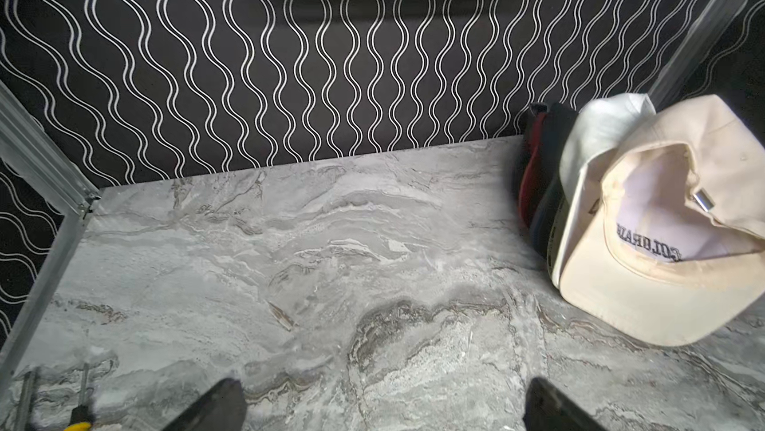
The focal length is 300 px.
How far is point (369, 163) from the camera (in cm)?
56.7
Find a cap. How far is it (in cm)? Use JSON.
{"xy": [656, 293], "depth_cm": 34.6}
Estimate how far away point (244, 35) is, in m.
0.435
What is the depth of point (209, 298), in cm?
38.9
